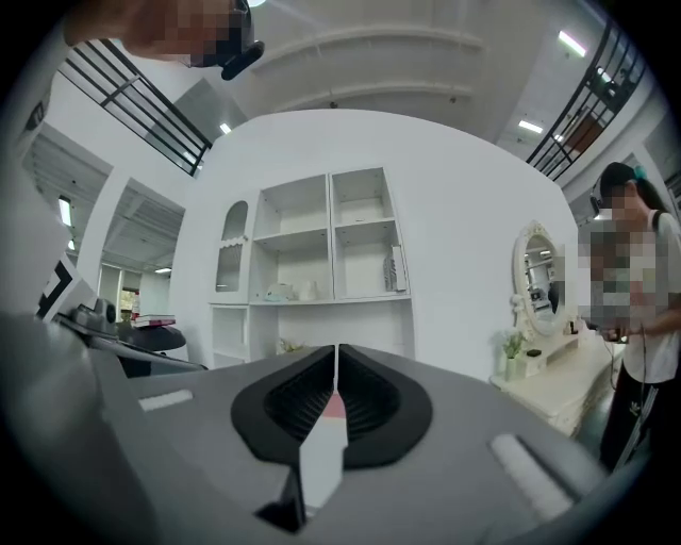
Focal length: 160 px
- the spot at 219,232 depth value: 85.8 centimeters
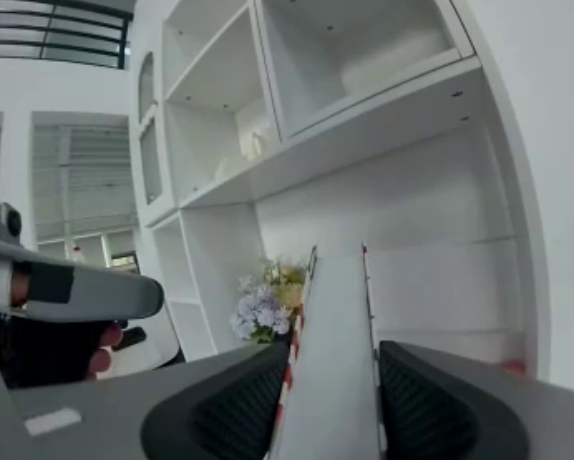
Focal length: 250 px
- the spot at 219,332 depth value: 63.2 centimeters
